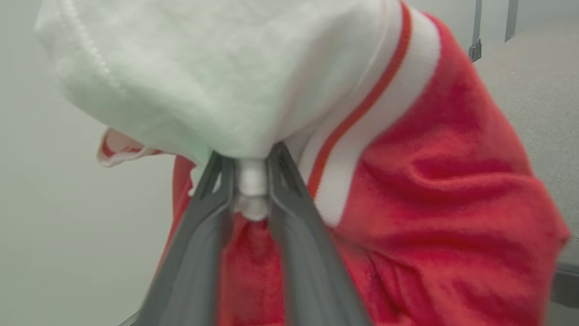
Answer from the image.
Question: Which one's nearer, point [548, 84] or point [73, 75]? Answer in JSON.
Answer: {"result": "point [73, 75]"}

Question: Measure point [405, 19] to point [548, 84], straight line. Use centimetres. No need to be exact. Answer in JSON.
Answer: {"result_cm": 72}

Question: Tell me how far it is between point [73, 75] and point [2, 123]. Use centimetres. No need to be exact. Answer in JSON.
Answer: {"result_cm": 48}

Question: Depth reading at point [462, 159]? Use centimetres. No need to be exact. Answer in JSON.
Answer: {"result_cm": 9}

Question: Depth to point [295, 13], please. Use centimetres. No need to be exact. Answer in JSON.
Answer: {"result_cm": 7}

